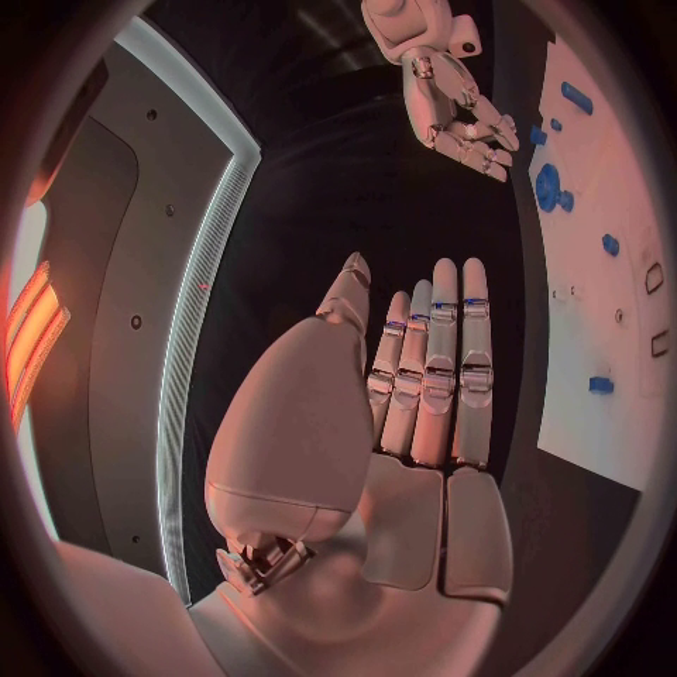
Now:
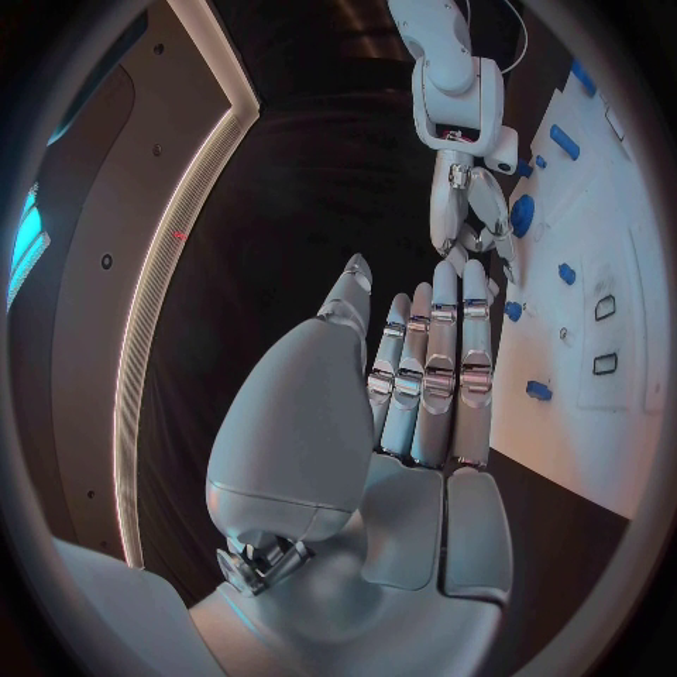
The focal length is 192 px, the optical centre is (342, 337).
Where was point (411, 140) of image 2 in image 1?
[409, 138]
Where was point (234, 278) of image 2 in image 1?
[261, 319]
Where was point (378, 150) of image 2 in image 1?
[383, 158]
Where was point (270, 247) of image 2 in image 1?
[292, 282]
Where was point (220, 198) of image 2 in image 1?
[237, 243]
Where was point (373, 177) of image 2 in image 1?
[382, 187]
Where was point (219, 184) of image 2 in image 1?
[234, 230]
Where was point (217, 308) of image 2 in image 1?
[248, 351]
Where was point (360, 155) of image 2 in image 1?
[366, 169]
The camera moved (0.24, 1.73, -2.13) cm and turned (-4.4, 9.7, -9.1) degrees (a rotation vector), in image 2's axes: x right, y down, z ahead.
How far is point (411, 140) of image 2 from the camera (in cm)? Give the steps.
Same point in image 1: (409, 138)
Lens distortion: too large to triangulate
Depth ≈ 63.3 cm
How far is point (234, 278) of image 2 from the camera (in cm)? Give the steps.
Same point in image 1: (261, 319)
Lens distortion: too large to triangulate
Depth ≈ 78.7 cm
